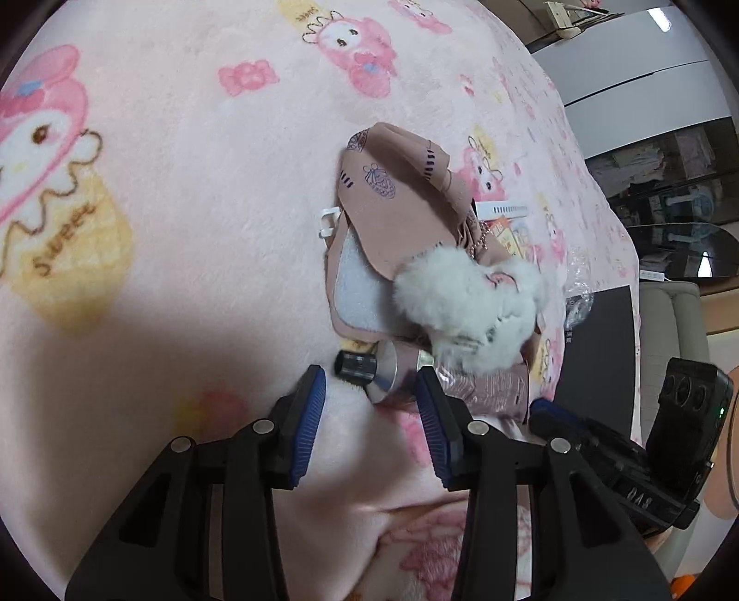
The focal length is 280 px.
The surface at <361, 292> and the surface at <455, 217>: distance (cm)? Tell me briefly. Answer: roughly 6.8 centimeters
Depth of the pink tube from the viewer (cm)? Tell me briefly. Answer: Maybe 11.3 centimeters.
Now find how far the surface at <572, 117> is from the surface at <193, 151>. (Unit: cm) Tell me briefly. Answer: approx 203.9 centimeters
